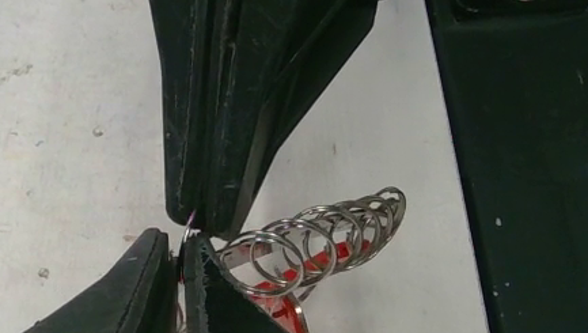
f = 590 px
In this image, the depth of the point at x=556, y=226 is roughly 28.0 cm.
The distance between the lens and the point at x=14, y=220 is 26.8 cm.
The point at x=31, y=114 appears at a camera distance of 29.8 cm.
Measured from the camera, the point at x=371, y=277 is 26.5 cm away.
The point at x=573, y=155 sits 29.7 cm from the camera.
The point at x=31, y=114 and the point at x=573, y=155 sit about 26.9 cm from each other.
